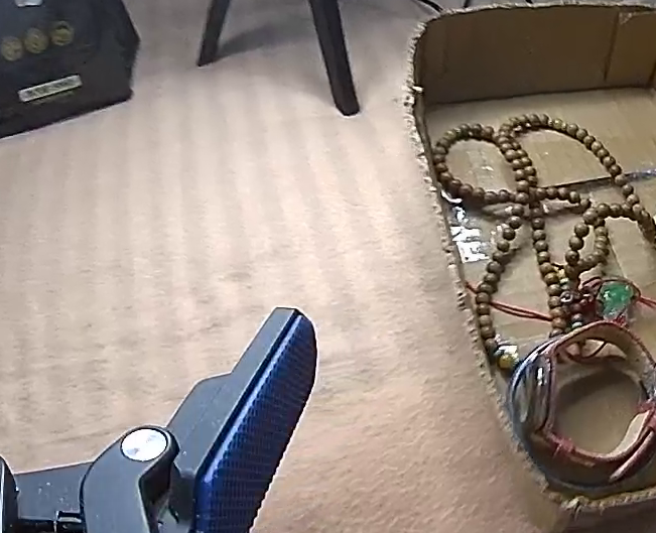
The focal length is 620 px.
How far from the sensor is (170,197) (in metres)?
0.346

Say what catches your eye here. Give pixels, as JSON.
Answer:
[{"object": "red-and-metal bangle", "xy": [588, 416]}, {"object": "long brown wooden bead string", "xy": [528, 189]}]

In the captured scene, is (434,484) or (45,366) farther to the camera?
(45,366)

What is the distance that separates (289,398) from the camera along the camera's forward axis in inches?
4.30

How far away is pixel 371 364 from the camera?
27.5 centimetres

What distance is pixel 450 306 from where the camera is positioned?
0.286 metres

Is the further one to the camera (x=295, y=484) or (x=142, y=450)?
(x=295, y=484)

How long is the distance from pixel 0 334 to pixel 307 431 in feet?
0.583

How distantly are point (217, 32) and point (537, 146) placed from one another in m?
0.233

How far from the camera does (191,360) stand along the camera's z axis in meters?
0.287

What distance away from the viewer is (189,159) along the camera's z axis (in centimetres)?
36.2

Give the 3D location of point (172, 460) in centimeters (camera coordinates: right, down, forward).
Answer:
(-2.3, 2.8, 8.5)

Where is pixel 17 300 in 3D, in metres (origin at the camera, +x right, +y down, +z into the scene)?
(-0.175, 0.025, 0.316)

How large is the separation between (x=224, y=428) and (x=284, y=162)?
0.276 meters

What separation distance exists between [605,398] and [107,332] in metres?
0.234

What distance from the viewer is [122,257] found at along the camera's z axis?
32.5 centimetres

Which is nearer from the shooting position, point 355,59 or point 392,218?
point 392,218

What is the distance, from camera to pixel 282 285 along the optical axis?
305 mm
